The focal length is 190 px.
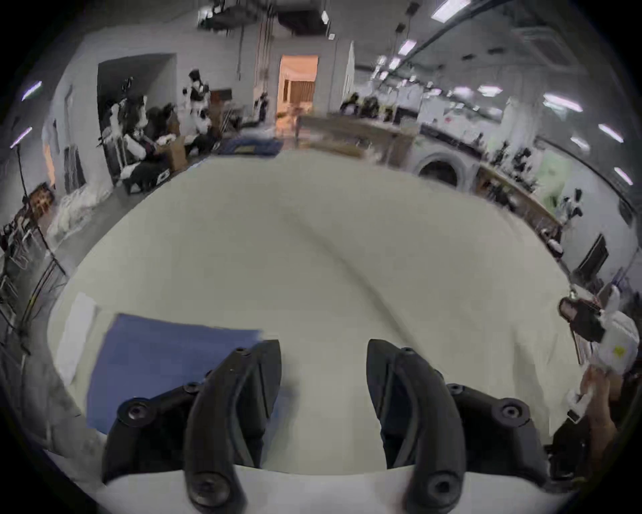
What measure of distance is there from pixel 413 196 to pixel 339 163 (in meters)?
0.346

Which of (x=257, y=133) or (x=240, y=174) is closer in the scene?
(x=240, y=174)

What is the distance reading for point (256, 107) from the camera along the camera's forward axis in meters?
2.470

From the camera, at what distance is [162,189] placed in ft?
1.420

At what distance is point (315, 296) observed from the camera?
260 millimetres

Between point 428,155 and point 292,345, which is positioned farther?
point 428,155

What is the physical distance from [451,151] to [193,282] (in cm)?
153.9

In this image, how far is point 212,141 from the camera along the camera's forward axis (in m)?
2.456

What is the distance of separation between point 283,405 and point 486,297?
1.377 ft

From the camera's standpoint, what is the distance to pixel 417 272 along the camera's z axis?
326mm

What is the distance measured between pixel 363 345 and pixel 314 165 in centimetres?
65.6

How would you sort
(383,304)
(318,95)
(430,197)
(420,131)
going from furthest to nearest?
(318,95), (420,131), (430,197), (383,304)

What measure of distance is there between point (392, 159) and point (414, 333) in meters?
1.532

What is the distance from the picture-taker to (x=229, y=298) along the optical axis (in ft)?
0.775

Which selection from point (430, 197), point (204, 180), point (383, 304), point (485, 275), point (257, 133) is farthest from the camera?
point (257, 133)

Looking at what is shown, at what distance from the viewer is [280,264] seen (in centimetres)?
29.2

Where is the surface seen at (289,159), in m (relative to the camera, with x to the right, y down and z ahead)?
(-0.128, -0.393, 0.695)

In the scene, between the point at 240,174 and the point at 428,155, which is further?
the point at 428,155

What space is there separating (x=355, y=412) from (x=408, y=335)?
0.126 m

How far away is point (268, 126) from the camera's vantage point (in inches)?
124.19

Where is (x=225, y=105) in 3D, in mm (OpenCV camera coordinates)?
(-2434, -3860, 3396)

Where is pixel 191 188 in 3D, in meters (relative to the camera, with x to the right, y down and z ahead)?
(-0.371, -0.196, 0.439)

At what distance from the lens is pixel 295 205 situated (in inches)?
16.78
